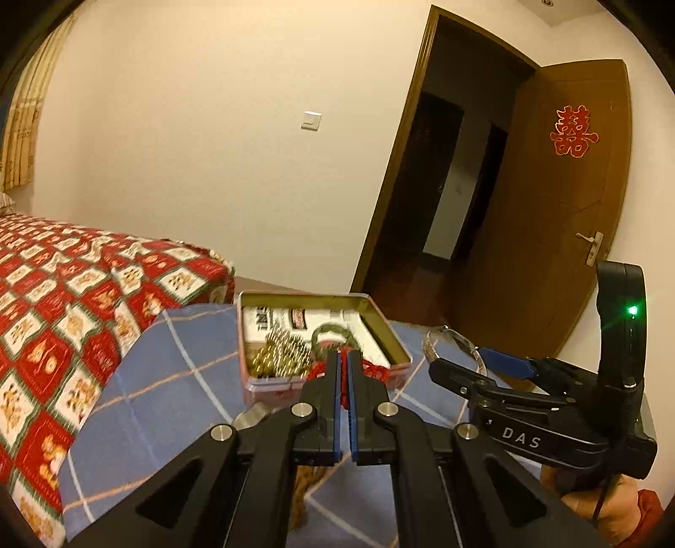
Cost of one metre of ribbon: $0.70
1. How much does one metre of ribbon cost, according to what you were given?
One metre of ribbon costs $0.70.
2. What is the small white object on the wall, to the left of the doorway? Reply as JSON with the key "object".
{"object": "light switch"}
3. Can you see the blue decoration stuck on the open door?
The decoration on the open door is red, not blue.
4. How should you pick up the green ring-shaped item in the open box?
Gently, by its rim
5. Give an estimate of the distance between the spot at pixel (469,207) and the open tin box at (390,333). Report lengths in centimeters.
approximately 319 centimeters
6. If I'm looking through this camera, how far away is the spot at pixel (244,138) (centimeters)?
approximately 111 centimeters
